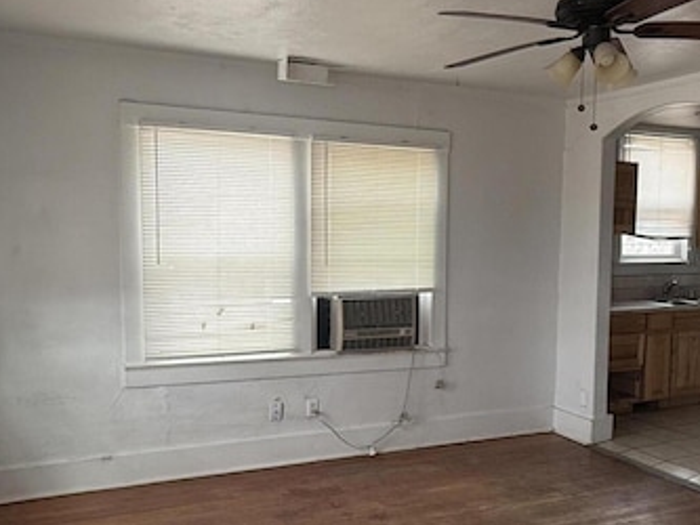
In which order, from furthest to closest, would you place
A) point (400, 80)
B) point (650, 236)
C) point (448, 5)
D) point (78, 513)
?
point (650, 236), point (400, 80), point (78, 513), point (448, 5)

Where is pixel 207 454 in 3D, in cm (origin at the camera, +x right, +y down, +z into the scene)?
(-86, 118, 441)

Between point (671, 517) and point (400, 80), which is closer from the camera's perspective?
point (671, 517)

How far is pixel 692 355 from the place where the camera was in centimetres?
590

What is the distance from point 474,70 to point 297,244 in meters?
1.52

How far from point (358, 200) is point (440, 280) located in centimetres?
80

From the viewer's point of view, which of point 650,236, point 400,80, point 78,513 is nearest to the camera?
point 78,513

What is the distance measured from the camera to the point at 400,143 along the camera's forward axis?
15.8 feet

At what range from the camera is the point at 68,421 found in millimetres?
4139

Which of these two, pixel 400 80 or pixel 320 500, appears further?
pixel 400 80

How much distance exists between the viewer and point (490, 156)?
16.7 feet

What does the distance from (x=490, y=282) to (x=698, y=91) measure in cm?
183

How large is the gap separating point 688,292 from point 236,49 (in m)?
4.90

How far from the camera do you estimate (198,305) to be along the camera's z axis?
4364mm

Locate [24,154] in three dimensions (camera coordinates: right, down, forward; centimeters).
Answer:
(-171, -56, 402)

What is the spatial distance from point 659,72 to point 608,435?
2553 millimetres

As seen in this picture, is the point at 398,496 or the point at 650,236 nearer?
the point at 398,496

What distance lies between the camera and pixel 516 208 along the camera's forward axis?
5172 millimetres

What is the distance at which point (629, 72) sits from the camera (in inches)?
107

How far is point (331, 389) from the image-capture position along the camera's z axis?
4698 mm

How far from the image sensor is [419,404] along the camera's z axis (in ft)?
16.2

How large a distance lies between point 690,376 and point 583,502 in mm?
2604

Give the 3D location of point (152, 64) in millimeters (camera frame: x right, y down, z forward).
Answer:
(-1095, -1107, 4237)
